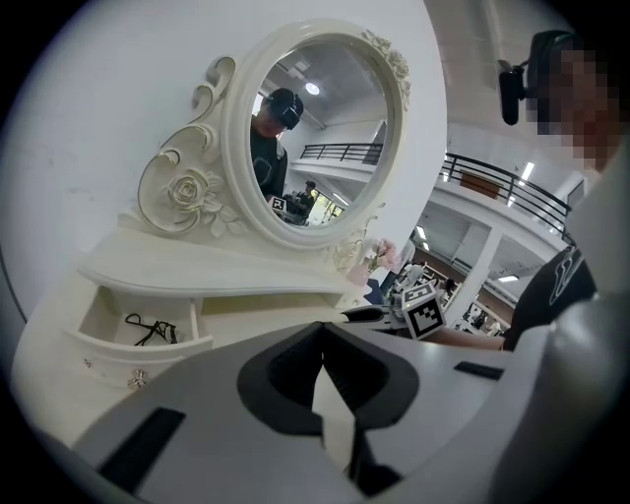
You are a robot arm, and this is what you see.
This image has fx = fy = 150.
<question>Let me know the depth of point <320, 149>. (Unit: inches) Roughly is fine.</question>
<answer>Seen from the camera, point <320, 149> lies at a depth of 190in.</answer>
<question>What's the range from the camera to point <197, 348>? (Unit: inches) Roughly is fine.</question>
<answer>Measured from the camera, point <197, 348> is 5in away.</answer>
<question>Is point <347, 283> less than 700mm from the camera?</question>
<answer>yes</answer>
